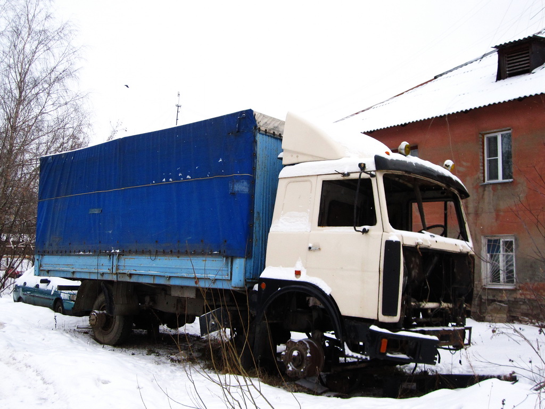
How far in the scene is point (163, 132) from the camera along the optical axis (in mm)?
7305

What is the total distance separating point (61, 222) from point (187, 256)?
151 inches

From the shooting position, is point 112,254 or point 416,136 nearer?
point 112,254

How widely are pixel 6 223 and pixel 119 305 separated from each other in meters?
10.9

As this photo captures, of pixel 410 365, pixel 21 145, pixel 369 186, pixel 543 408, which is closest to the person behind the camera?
pixel 543 408

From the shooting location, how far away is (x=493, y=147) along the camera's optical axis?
498 inches

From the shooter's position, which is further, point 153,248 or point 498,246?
point 498,246

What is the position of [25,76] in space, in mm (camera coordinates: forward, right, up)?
(17359, -9216, 4772)

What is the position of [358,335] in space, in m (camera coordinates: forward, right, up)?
(4.65, 0.86, -1.31)

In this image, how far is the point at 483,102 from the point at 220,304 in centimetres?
956

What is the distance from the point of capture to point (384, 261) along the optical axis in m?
4.54

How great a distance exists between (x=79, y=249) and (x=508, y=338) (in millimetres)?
7848

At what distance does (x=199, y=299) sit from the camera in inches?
265

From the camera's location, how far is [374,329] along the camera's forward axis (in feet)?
14.7

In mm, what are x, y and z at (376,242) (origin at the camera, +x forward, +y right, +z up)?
(4637, 1031, -379)

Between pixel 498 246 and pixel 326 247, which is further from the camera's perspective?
pixel 498 246

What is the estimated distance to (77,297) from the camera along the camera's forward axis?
891cm

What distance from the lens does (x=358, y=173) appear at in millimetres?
4938

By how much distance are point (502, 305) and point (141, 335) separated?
871 cm

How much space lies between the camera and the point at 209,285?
605 cm

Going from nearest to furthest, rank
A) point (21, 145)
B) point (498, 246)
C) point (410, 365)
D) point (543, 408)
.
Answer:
point (543, 408), point (410, 365), point (498, 246), point (21, 145)

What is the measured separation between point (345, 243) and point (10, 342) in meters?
4.85

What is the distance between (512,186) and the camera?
12016mm
